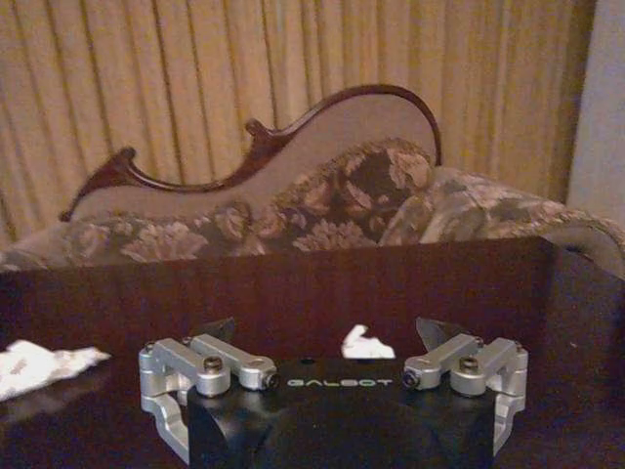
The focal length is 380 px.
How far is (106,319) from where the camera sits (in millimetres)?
402

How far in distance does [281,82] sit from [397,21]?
69.1 centimetres

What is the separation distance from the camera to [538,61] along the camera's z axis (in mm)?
2092

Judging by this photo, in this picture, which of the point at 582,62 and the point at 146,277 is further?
the point at 582,62

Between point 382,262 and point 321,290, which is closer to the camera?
point 321,290

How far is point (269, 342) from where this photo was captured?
347mm

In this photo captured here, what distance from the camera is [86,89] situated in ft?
6.66

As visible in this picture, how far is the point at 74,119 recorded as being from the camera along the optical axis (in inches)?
81.94

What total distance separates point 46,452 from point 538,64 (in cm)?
259.3

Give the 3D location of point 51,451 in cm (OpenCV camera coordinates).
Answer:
(-16.7, 14.0, 24.7)

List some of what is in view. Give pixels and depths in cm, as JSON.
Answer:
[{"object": "tissue", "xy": [44, 360], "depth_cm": 30.5}, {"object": "wrapper", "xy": [368, 343], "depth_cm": 29.3}]

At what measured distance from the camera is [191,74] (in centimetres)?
203.1

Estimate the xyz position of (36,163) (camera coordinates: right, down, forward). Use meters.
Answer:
(-1.536, -0.414, 2.143)

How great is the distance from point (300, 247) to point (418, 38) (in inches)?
55.53

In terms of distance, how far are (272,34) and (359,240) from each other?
1264mm

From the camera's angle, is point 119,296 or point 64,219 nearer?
point 119,296

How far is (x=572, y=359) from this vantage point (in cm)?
30.2

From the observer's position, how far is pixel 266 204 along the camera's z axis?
1.56 metres
